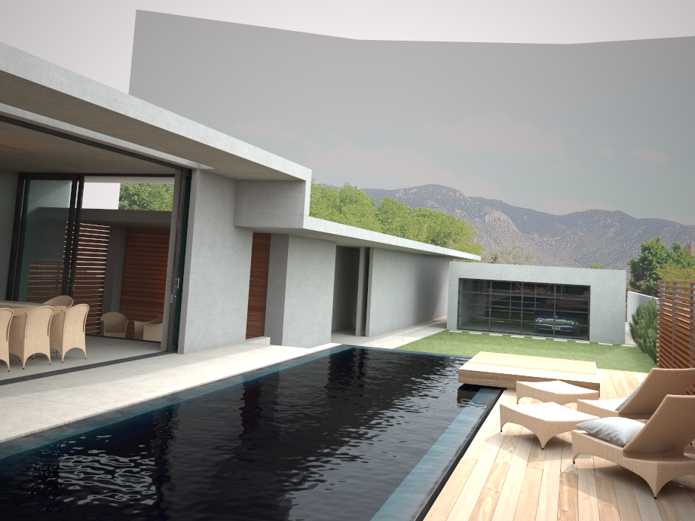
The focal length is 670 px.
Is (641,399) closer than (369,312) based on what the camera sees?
Yes

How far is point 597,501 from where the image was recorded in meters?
5.27

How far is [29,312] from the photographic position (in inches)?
372

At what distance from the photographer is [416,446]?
6606 mm

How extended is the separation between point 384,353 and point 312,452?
733cm

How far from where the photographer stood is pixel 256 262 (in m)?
17.6

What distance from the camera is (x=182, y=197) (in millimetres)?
11808

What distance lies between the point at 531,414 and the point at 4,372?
6.80m

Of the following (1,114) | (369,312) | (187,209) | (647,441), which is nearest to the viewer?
(647,441)

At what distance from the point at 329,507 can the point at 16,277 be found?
11512 mm

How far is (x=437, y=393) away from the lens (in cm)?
948

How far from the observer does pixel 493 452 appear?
6.51 m

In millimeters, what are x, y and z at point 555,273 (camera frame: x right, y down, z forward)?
(8207, 494, 26259)

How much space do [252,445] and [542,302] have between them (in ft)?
72.0

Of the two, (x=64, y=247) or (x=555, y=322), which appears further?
(x=555, y=322)

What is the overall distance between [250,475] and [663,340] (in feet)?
28.7

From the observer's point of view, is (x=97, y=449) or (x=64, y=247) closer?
(x=97, y=449)

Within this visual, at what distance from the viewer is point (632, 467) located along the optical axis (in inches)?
221

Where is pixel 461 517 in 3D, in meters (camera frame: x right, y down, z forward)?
(0.79, 1.78, 4.80)

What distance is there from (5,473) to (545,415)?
4966mm

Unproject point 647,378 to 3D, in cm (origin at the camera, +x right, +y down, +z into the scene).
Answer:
(308, 121, 694)

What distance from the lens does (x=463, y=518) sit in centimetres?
478

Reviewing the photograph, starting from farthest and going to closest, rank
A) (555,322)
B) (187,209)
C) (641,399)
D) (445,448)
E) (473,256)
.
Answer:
(473,256) → (555,322) → (187,209) → (641,399) → (445,448)
